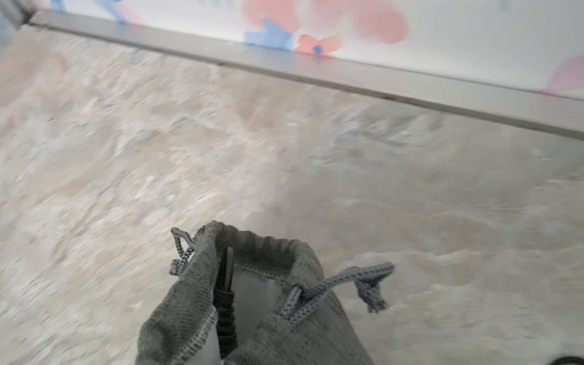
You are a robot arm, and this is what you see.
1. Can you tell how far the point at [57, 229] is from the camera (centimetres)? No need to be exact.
It's 29 cm away.
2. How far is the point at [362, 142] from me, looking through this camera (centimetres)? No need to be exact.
Somewhere near 29 cm.
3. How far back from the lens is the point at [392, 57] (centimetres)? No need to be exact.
I'd estimate 31 cm.
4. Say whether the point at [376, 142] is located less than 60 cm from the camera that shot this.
yes
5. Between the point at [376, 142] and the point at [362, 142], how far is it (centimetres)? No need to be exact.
1 cm
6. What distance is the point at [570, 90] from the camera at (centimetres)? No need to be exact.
Approximately 28 cm.
